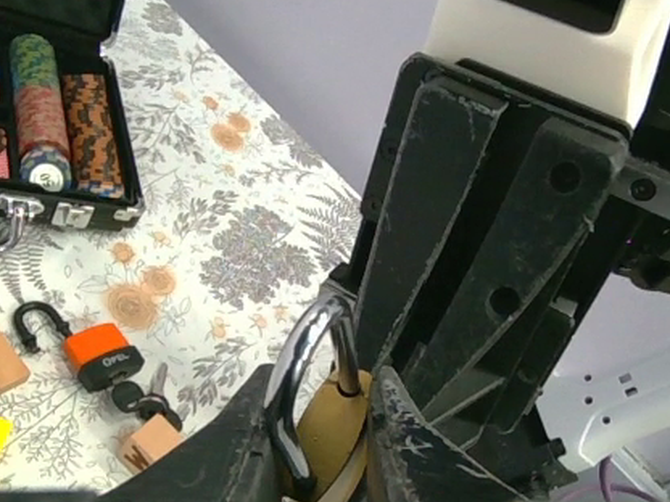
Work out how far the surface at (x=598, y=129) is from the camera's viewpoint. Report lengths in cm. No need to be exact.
17 cm
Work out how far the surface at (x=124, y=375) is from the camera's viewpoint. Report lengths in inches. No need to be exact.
20 in
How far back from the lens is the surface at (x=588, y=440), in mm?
487 mm
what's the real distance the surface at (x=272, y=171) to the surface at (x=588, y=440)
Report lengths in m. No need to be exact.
0.45 m
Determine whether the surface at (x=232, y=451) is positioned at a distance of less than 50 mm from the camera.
no
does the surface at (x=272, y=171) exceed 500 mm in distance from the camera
yes
